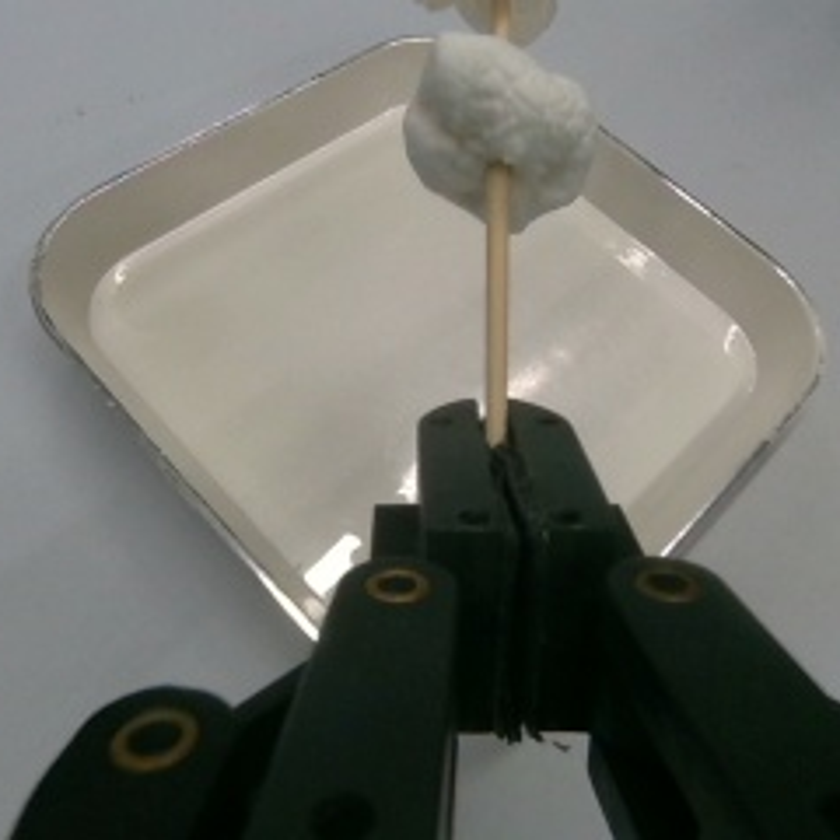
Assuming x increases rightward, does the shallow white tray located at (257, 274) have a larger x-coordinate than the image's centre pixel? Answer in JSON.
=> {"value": "no"}
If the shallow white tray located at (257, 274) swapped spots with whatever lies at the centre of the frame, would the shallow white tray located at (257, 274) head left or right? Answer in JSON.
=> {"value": "right"}
